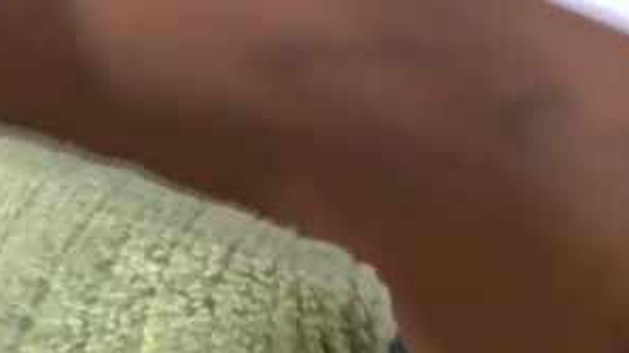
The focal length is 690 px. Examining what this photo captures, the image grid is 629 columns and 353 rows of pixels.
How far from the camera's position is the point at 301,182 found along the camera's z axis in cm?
32.3

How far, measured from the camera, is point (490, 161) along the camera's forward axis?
35.8 centimetres

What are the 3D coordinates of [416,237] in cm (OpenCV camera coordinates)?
(5.0, 2.9, 33.3)

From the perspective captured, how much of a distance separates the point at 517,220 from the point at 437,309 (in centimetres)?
6.7

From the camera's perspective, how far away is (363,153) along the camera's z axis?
0.337 metres

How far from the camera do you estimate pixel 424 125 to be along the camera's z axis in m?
0.352

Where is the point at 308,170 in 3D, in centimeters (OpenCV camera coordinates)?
(-0.2, -0.3, 32.6)

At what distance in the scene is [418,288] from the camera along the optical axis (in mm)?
326

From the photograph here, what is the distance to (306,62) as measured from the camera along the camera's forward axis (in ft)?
1.121

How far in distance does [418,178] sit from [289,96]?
76 mm

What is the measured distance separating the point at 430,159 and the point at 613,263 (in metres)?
0.115

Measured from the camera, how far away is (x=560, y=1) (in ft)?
1.338

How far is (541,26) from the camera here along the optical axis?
0.396 m

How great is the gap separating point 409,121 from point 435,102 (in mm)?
20

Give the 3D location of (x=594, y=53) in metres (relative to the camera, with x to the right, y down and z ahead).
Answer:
(0.169, -0.074, 0.403)

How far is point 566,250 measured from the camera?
35.7cm

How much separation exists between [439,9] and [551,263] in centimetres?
15.0
